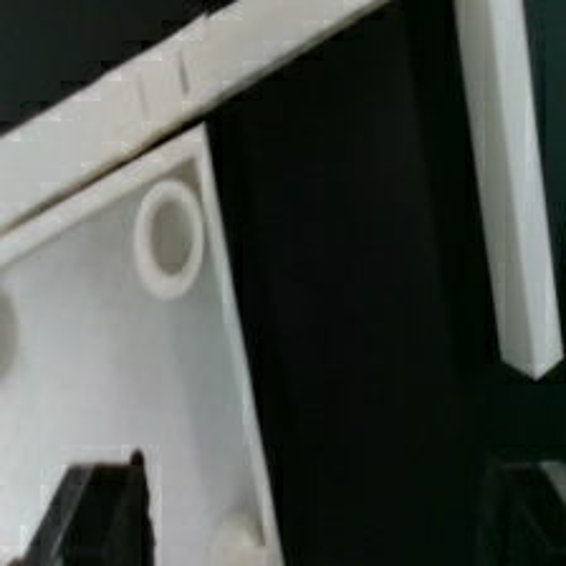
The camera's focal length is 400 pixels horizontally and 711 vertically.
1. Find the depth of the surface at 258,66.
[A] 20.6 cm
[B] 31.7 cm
[A] 20.6 cm
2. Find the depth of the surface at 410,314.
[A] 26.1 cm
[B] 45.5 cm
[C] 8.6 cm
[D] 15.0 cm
[A] 26.1 cm
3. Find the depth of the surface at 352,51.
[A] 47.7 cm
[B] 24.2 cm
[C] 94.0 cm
[B] 24.2 cm
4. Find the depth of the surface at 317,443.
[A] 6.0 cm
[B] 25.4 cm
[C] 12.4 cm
[B] 25.4 cm
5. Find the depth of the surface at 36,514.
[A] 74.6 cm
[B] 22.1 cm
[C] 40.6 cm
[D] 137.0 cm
[B] 22.1 cm
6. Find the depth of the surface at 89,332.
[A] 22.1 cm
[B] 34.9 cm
[A] 22.1 cm
